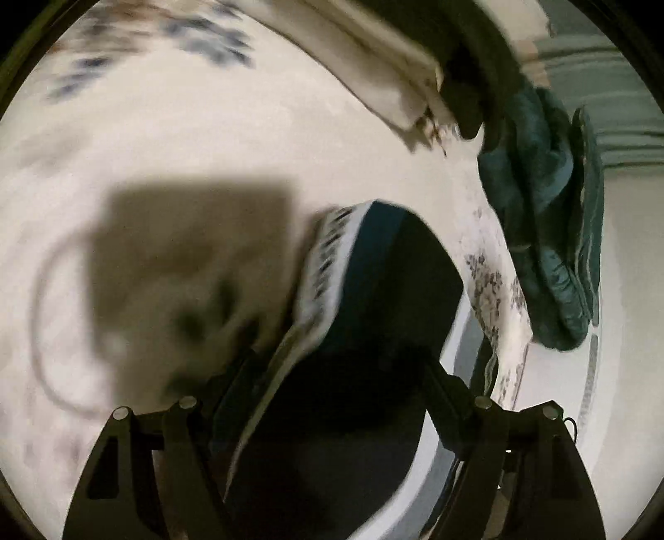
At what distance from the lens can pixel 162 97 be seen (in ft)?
0.24

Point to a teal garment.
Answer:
[547,216]

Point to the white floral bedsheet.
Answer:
(165, 137)

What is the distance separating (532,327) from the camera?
64.6 centimetres

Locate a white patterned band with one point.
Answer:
(328,259)

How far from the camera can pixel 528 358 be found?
70.4cm
